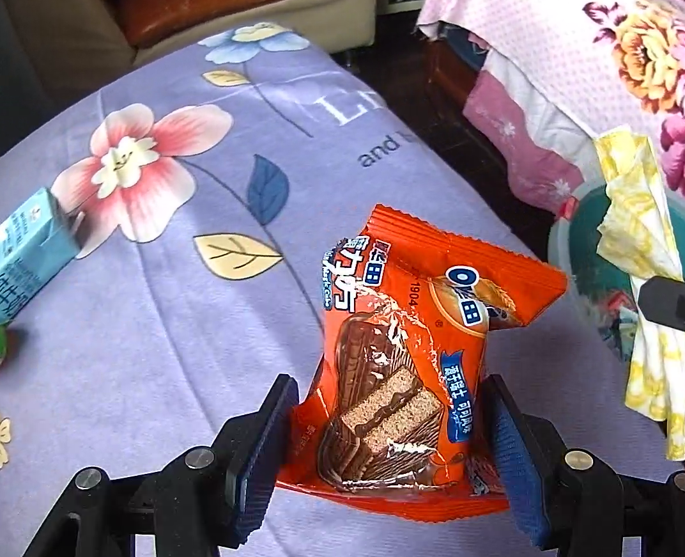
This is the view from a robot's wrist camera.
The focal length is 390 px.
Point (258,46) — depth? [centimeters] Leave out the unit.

33.4

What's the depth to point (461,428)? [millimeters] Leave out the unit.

88

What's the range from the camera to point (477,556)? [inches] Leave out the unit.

5.3

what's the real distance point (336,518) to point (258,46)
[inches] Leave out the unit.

15.3

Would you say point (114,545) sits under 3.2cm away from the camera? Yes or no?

No

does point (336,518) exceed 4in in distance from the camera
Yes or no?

Yes

